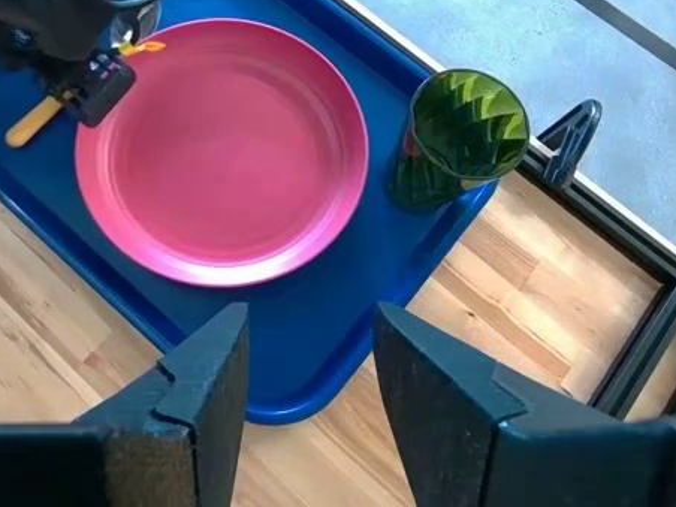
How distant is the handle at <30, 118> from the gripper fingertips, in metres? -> About 0.430 m straight-line.
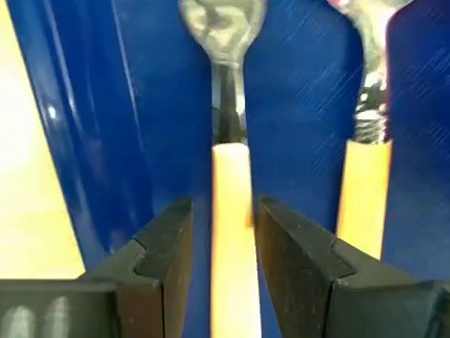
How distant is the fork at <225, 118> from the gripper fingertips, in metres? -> About 0.030 m straight-line.
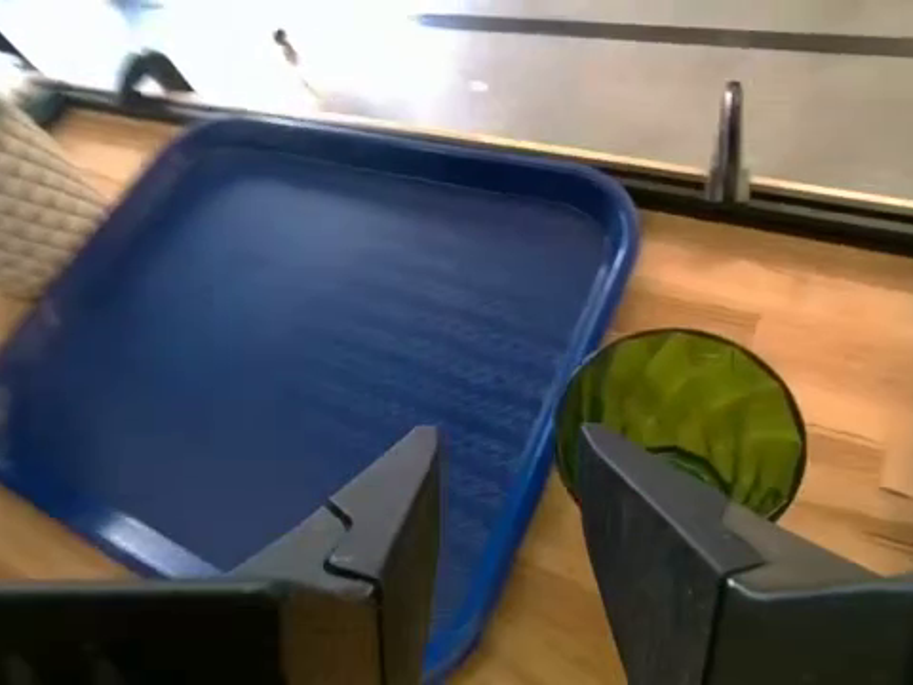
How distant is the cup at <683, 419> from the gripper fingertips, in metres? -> About 0.148 m straight-line.
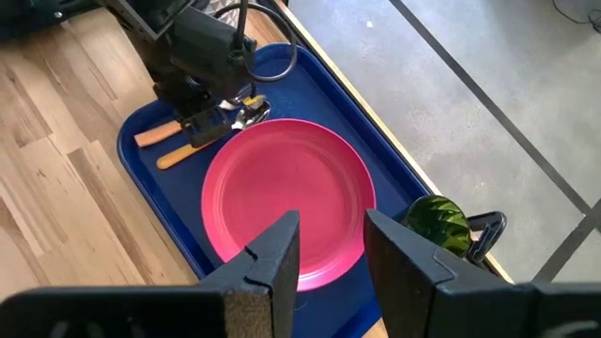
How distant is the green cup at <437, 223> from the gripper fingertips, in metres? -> About 0.338 m straight-line.
